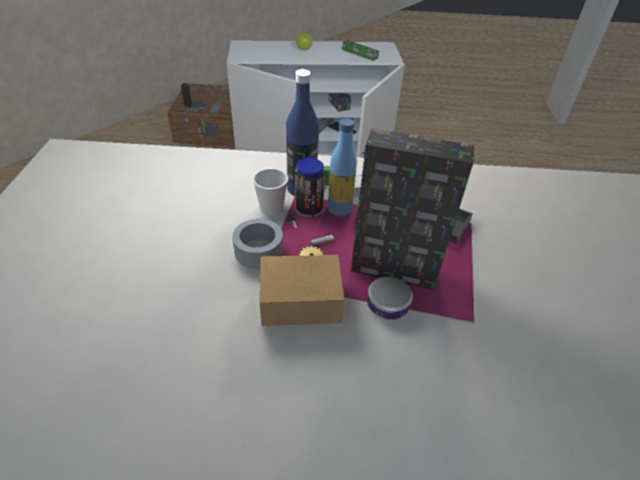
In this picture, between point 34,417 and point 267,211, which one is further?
point 267,211

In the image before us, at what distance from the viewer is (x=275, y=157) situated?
1281mm

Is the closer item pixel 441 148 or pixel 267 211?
pixel 441 148

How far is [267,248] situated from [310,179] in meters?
0.18

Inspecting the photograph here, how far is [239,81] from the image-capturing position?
85.48 inches

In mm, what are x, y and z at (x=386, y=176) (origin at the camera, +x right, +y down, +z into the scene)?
(113, -108, 797)

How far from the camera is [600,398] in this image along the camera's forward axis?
79.1cm

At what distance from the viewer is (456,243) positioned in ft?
3.44

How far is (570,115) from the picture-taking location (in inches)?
131.87

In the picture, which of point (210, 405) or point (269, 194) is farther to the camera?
point (269, 194)

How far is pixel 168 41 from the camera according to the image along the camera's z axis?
307.3 centimetres

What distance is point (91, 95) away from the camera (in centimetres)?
285.7

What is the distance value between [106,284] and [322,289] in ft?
1.44

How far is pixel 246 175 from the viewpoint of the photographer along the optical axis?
1216 mm

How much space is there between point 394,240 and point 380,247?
0.04m

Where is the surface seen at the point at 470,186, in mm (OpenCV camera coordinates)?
(391, -139, 1214)

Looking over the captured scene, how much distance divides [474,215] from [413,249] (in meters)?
0.32
